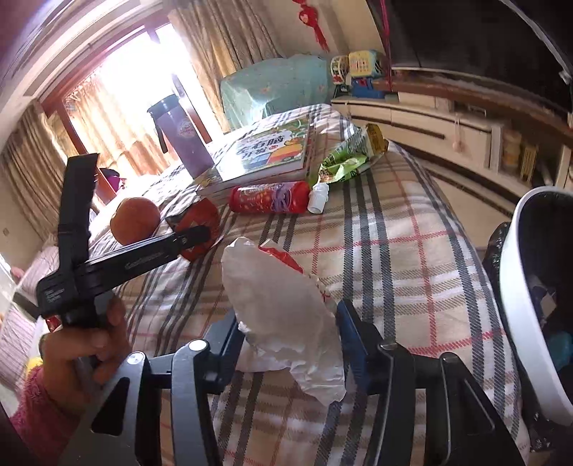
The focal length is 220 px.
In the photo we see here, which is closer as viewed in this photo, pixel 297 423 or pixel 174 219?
pixel 297 423

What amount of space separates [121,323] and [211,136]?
8.357 feet

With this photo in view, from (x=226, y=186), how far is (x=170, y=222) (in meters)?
0.10

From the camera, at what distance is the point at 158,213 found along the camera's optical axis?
1.097 ft

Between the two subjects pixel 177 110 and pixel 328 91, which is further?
pixel 328 91

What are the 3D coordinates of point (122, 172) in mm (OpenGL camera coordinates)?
(-2785, 1217, -2708)

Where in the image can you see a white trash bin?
[519,305]

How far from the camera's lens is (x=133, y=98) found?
6.966 feet

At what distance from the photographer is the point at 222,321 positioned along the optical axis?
9.4 cm

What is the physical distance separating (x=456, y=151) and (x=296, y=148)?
3.137 ft

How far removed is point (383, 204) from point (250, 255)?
12.7cm

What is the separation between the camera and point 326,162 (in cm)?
21.1

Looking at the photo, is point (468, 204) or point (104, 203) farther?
point (104, 203)

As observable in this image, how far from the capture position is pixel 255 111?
1.45 metres

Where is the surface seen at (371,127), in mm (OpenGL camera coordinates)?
(96, 141, -224)

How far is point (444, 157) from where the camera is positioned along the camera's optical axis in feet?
2.73

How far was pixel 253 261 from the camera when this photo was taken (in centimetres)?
9.9

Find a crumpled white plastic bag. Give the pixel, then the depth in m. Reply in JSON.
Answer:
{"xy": [283, 305], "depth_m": 0.098}

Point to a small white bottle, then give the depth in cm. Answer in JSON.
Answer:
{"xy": [319, 197], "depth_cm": 19.8}

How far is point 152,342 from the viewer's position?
15.9cm
